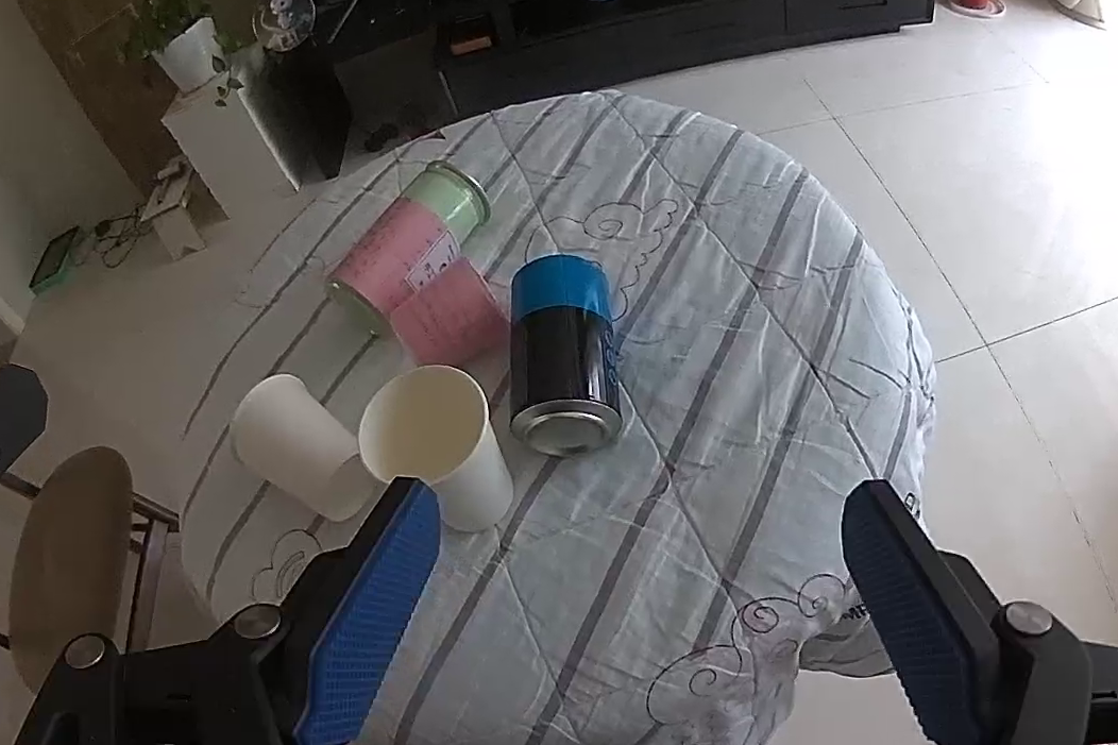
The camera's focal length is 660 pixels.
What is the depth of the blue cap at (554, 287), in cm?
41.1
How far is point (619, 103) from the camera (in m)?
0.60
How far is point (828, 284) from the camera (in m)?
0.44
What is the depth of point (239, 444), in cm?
36.2
